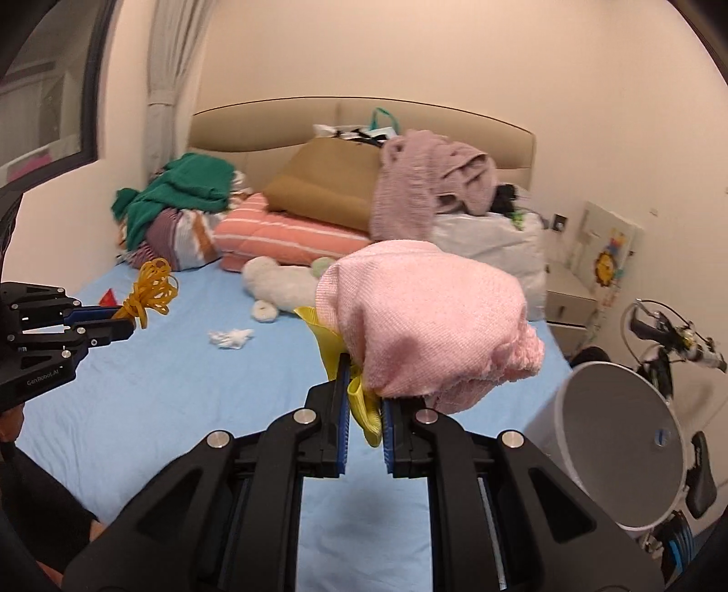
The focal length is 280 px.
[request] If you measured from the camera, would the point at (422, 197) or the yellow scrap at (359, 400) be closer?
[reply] The yellow scrap at (359, 400).
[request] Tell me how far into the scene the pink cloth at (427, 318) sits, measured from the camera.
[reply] 85 mm.
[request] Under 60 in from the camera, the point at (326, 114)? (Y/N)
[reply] Y.
